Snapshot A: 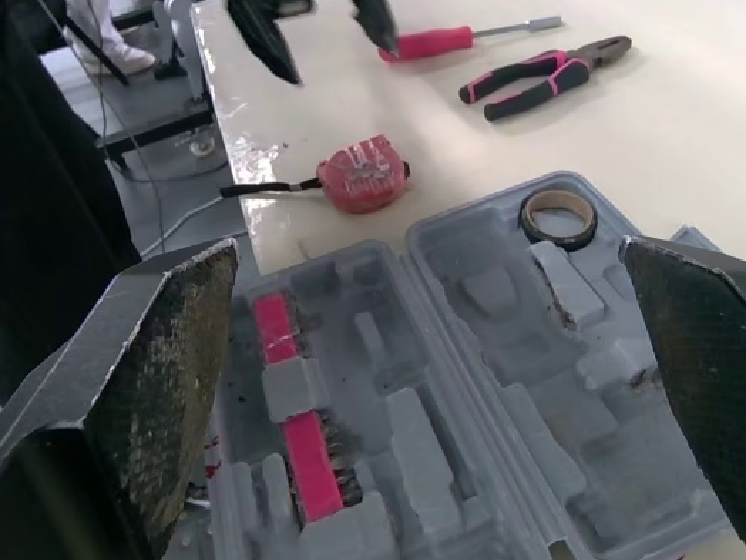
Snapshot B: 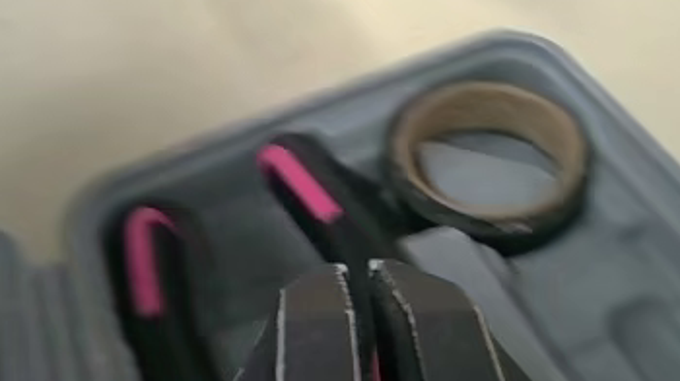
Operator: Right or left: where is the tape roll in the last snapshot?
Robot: Right.
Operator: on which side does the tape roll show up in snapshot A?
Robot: Right.
